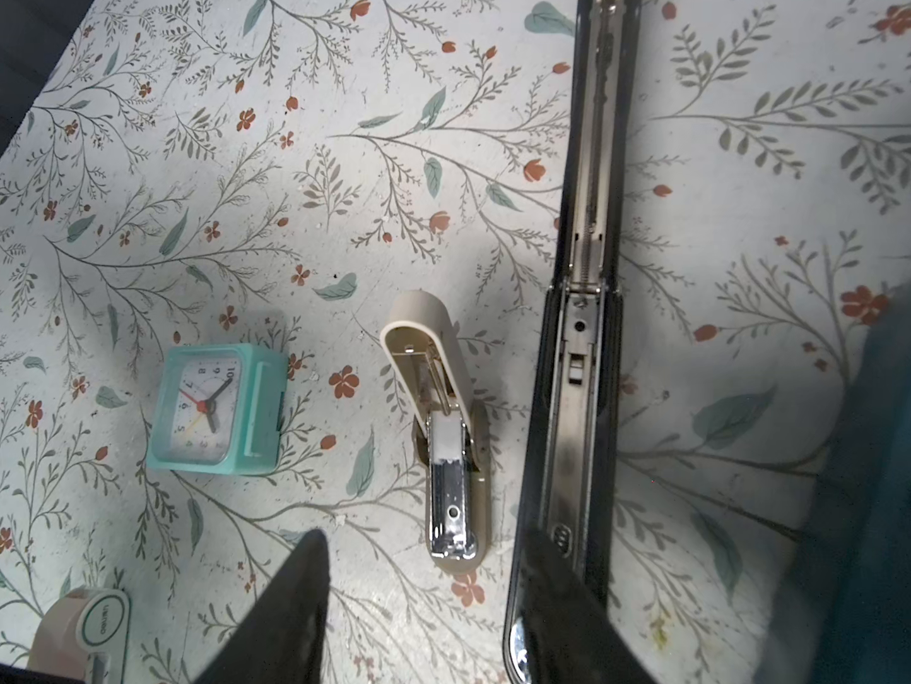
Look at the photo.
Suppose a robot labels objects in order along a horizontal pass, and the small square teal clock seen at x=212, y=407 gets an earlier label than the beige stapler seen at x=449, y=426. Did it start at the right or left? left
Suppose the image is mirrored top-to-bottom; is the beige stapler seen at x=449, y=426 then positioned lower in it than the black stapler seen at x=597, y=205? no
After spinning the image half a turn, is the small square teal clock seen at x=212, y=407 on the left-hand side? no
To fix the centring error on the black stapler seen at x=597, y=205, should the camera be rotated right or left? right
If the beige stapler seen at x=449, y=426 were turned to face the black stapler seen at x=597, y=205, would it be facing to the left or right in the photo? right
